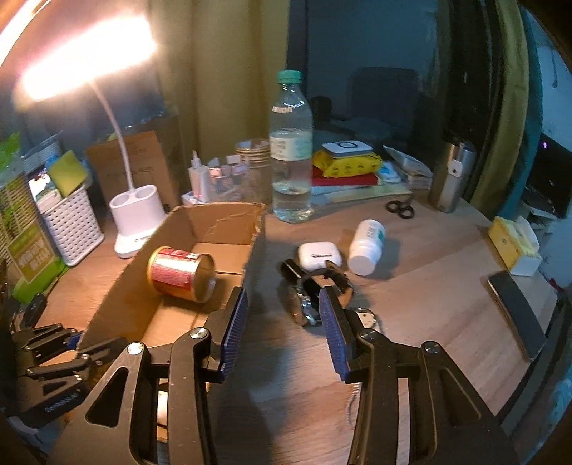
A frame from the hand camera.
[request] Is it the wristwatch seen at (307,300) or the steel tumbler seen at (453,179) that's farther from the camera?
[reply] Depth comparison of the wristwatch seen at (307,300) and the steel tumbler seen at (453,179): the farther is the steel tumbler.
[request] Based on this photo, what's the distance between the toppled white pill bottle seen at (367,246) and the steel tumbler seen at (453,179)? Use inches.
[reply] Taking depth into account, the toppled white pill bottle seen at (367,246) and the steel tumbler seen at (453,179) are 10.5 inches apart.
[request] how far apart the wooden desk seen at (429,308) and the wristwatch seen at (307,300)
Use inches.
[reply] The distance of the wooden desk seen at (429,308) from the wristwatch seen at (307,300) is about 6.4 inches.
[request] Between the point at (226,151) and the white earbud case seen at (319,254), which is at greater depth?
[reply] Checking the point at (226,151) against the white earbud case seen at (319,254), the farther from the camera turns out to be the point at (226,151).
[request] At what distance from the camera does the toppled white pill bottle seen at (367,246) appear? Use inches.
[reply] Relative to the camera, the toppled white pill bottle seen at (367,246) sits at a depth of 10.0 inches.
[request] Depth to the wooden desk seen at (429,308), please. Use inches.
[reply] The wooden desk seen at (429,308) sits 8.5 inches from the camera.
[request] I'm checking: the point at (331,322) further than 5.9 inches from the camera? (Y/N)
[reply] N.
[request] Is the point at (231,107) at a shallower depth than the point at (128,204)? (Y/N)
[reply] N.
